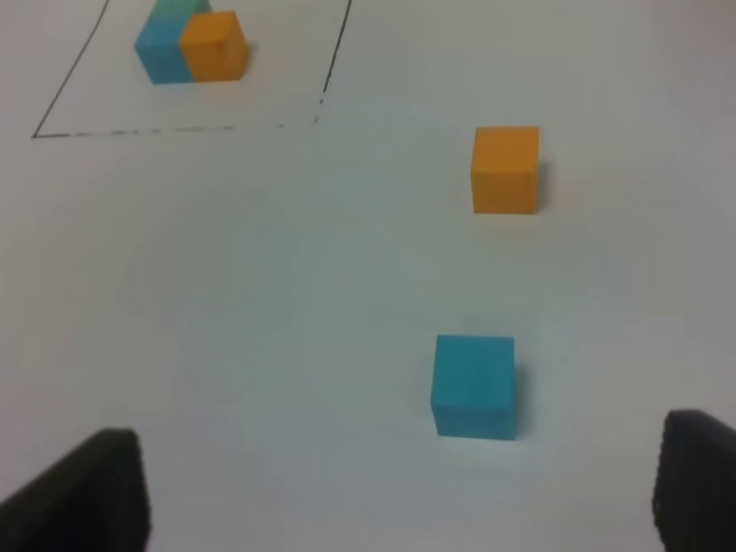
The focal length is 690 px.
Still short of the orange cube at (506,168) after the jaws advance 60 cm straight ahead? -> No.
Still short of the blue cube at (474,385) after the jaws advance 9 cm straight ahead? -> Yes.
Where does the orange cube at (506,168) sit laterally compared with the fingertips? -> 8.5 cm right or so.
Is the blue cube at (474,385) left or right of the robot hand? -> Going by the photo, right.
